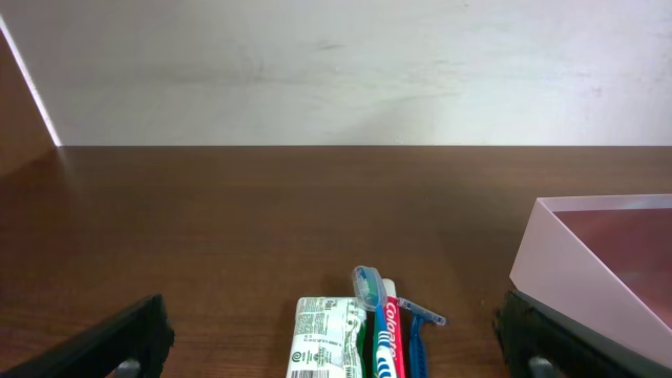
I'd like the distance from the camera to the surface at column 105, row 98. 0.605 meters
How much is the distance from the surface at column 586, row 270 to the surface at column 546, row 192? 0.266 meters
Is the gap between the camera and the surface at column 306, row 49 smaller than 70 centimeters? yep
